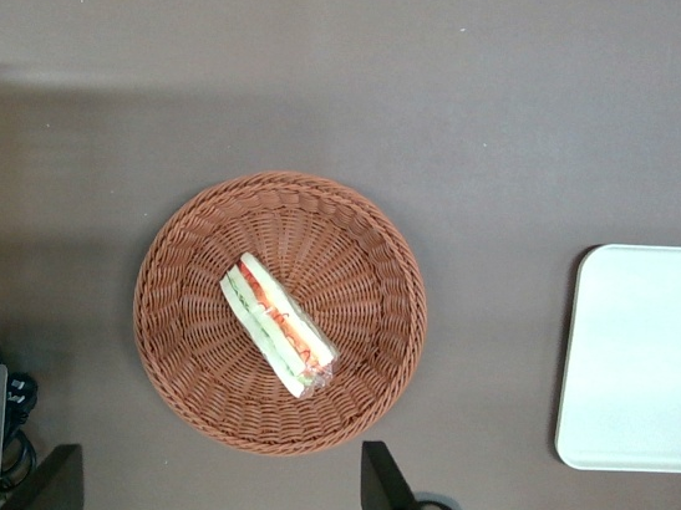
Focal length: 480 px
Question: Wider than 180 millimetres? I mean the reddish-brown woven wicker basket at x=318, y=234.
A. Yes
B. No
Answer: A. Yes

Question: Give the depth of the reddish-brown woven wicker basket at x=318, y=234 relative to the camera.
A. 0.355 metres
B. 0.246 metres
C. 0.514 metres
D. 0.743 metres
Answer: C. 0.514 metres

